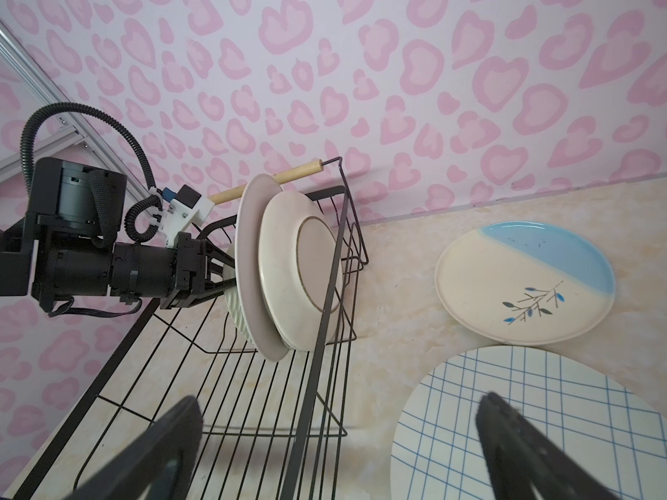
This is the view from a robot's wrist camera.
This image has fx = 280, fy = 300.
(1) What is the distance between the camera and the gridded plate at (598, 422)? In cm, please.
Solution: 26.3cm
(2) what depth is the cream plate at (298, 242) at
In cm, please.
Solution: 35.8cm
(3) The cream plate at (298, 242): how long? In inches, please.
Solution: 7.5in
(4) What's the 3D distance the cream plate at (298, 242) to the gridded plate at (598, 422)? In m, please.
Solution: 0.351m
